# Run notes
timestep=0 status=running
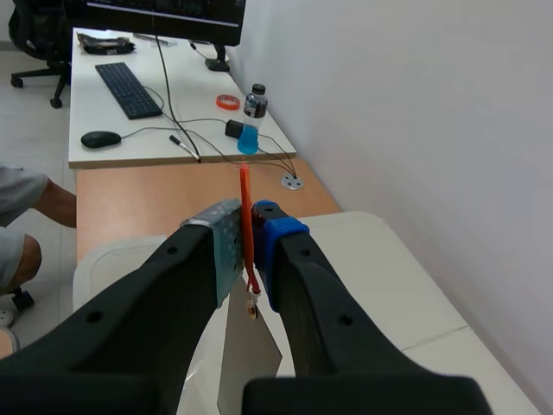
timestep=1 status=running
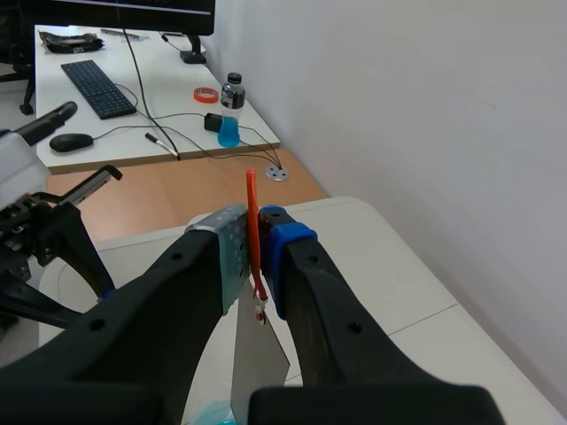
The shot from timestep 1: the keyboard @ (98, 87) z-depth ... 46.0 inches
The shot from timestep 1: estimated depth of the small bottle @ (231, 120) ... 41.6 inches
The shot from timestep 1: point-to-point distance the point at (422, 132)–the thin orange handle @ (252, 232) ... 26.0 inches
